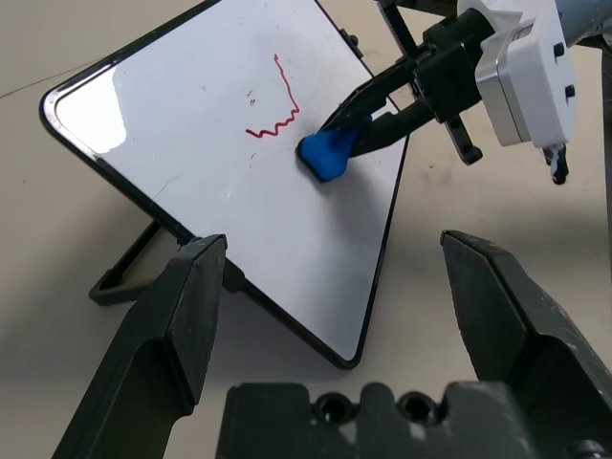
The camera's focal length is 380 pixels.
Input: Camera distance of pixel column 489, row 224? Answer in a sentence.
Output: I'd say 320 mm.
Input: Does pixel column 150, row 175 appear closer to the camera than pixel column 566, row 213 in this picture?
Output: Yep
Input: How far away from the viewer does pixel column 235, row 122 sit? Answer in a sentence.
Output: It's 223 mm away.
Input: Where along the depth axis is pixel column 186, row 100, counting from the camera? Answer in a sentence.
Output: It's 202 mm away.
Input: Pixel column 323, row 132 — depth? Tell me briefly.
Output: Estimated at 263 mm.
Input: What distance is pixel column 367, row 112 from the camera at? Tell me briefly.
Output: Estimated at 259 mm.
